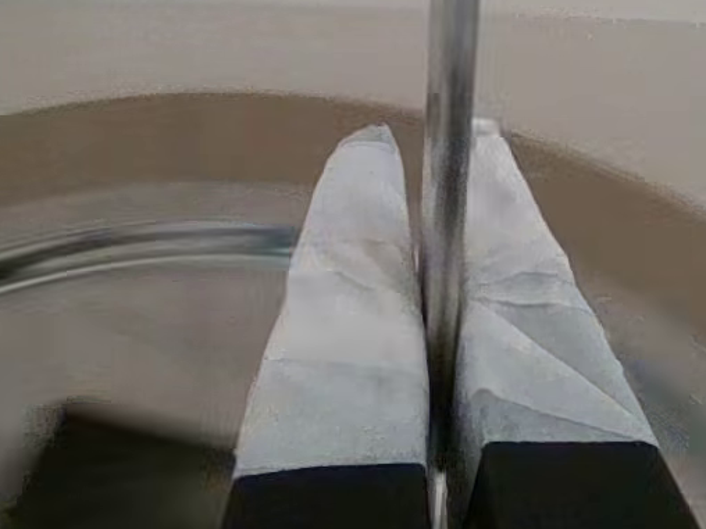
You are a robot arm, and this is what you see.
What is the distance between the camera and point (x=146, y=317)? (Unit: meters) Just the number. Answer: 0.188
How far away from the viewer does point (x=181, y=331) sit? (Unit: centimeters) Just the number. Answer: 18.7
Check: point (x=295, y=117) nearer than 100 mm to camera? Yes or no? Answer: no
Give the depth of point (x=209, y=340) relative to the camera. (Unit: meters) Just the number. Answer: 0.187
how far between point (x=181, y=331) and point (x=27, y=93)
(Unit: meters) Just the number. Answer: 0.081
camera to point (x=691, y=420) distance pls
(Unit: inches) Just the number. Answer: 7.1
